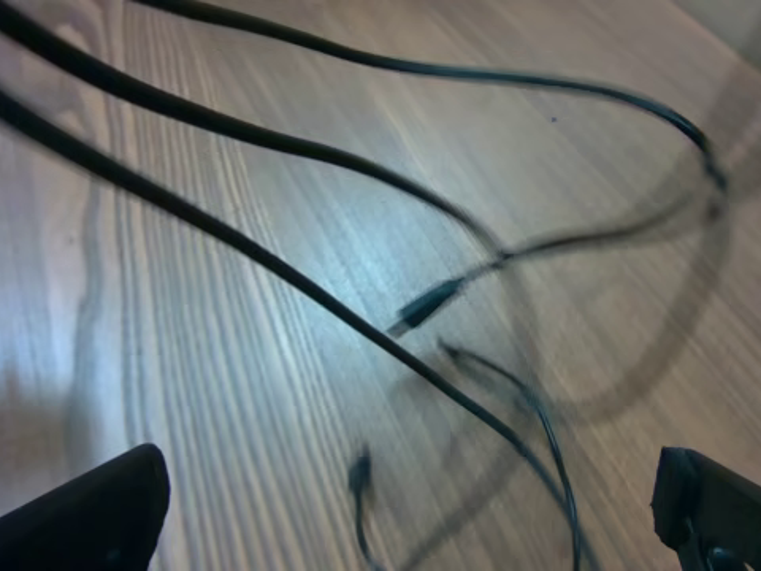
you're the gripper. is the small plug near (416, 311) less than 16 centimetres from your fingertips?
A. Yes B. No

B. No

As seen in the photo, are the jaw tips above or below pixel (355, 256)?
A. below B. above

A. below

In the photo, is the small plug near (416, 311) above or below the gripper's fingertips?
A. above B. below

A. above

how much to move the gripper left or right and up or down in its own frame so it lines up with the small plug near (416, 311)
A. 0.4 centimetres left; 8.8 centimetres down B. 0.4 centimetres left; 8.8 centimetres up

A. 0.4 centimetres left; 8.8 centimetres down

